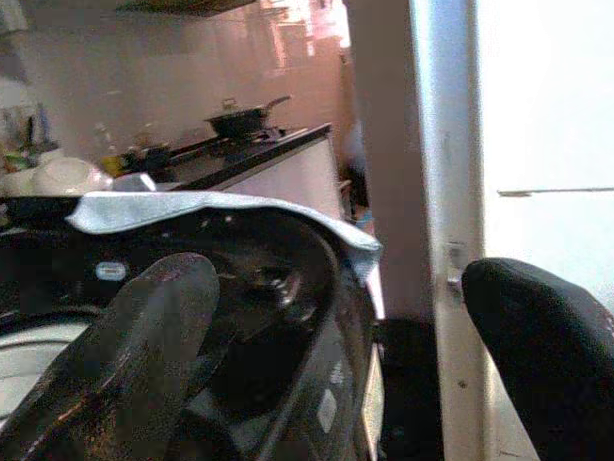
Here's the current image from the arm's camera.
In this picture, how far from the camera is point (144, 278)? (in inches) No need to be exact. 3 inches.
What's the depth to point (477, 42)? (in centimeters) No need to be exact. 27 centimeters.
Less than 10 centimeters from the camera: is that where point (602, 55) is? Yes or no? No.
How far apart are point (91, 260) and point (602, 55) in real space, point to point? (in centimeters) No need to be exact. 42 centimeters.
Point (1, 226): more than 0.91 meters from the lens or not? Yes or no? No.
